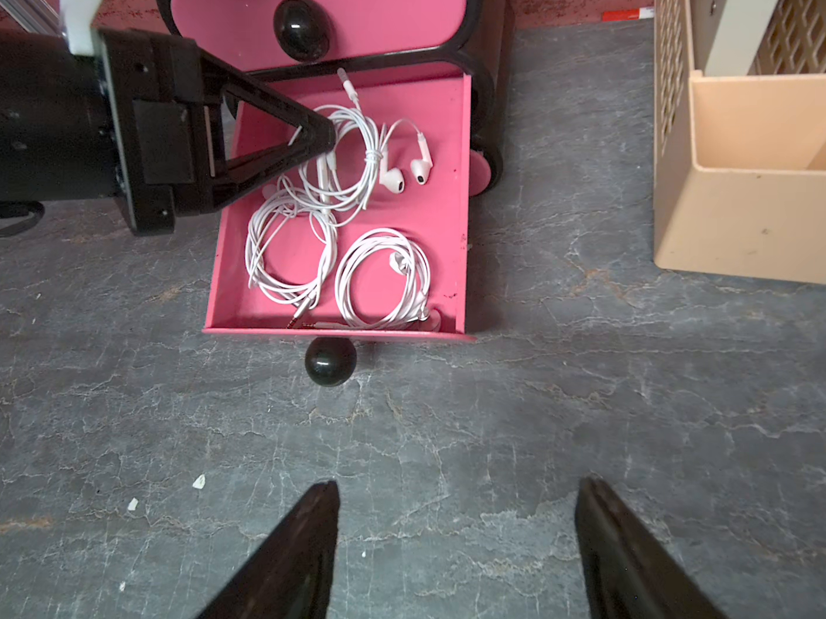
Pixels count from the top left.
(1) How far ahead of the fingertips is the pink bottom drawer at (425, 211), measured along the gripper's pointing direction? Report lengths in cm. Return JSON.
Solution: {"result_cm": 19.6}
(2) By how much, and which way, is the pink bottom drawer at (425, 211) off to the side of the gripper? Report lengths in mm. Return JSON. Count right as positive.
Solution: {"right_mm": -19}
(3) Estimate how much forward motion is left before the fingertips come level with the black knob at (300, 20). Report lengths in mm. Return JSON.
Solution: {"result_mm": 182}
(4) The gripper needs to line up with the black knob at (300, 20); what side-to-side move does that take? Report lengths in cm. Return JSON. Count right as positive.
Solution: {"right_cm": -8.2}
